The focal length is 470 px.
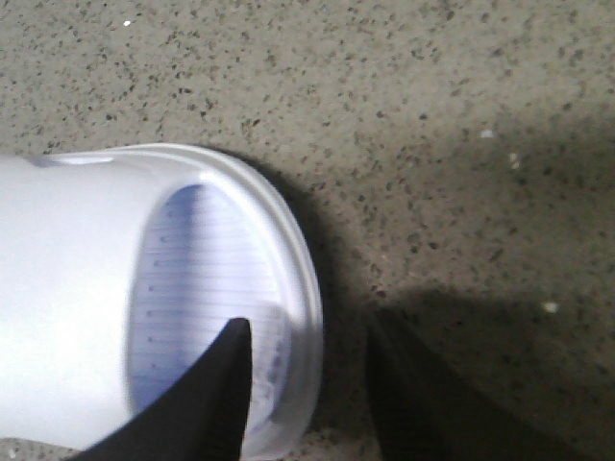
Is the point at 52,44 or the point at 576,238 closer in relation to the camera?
the point at 576,238

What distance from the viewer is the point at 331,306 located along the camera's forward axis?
0.15m

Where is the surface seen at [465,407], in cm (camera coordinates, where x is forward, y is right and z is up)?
(7.4, 2.4, -2.9)

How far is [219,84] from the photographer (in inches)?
7.07

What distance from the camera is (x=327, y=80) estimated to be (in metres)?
0.16

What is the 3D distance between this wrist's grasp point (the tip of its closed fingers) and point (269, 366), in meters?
0.02

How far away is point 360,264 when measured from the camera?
14.9 centimetres

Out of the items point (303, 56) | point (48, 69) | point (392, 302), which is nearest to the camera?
point (392, 302)

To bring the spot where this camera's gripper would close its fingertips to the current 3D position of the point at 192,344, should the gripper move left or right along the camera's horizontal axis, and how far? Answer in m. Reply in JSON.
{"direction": "left", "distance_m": 0.036}

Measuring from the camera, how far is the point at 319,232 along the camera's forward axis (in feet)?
0.51

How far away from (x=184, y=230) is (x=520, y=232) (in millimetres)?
101

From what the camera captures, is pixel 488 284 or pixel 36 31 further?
pixel 36 31

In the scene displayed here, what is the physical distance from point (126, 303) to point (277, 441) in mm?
54

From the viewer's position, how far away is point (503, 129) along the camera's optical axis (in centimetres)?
14.1

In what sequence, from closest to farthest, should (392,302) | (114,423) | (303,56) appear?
(114,423) → (392,302) → (303,56)

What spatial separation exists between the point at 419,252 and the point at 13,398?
12.0cm

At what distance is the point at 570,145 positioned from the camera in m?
0.13

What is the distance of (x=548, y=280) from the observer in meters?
0.13

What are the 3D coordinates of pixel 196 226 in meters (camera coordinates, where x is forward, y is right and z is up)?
(0.149, -0.036, -0.002)

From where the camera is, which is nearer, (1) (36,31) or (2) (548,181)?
(2) (548,181)

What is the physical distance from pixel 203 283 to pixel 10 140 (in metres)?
0.14

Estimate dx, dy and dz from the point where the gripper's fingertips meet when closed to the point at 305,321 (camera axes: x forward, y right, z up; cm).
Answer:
(0.9, -0.2, 0.5)

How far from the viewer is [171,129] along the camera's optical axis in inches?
7.23

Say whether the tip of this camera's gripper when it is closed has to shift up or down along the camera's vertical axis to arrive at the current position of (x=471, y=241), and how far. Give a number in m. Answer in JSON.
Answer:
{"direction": "up", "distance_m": 0.026}

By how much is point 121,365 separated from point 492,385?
0.10 meters

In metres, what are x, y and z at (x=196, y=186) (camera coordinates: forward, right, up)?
(0.148, -0.036, 0.011)

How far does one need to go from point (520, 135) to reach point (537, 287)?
0.145ft
